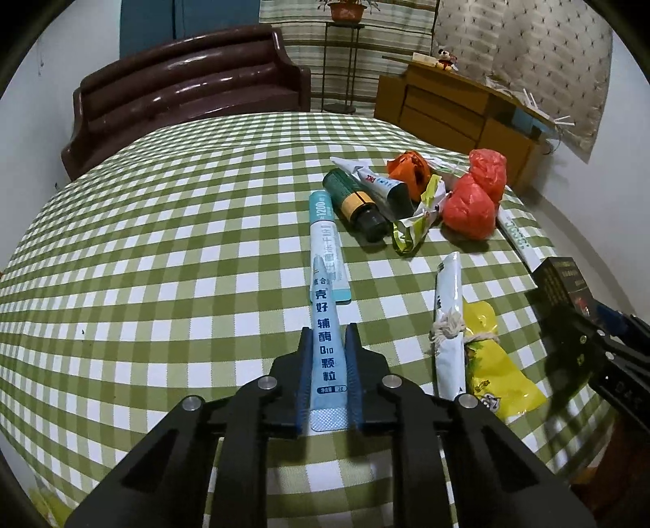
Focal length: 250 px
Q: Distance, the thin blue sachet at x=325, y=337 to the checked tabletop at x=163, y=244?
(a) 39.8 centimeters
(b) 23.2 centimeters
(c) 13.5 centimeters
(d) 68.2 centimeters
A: (c) 13.5 centimeters
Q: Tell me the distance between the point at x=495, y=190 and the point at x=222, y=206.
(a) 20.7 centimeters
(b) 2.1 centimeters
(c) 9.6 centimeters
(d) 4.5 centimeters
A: (a) 20.7 centimeters
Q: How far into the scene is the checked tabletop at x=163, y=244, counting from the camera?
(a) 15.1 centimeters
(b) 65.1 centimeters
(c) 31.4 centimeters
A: (a) 15.1 centimeters
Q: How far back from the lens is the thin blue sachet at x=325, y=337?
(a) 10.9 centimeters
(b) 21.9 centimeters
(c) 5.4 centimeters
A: (a) 10.9 centimeters
